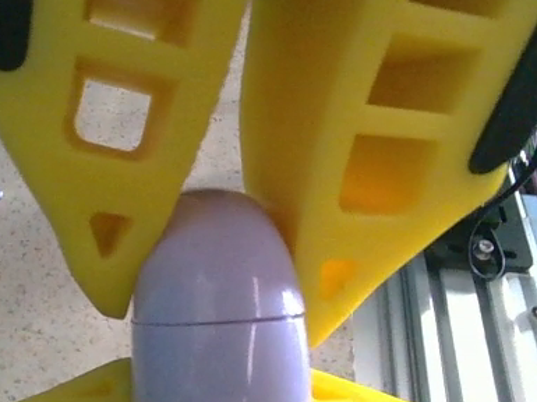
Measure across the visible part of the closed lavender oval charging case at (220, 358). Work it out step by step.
True size ≈ 2.0 cm
Opposite edges: (131, 362), (308, 356)
Size in the image = sqrt((308 - 131)^2 + (362 - 356)^2) = 177 px
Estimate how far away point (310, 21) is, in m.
0.063
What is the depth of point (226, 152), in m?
0.431
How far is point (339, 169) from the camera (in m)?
0.061
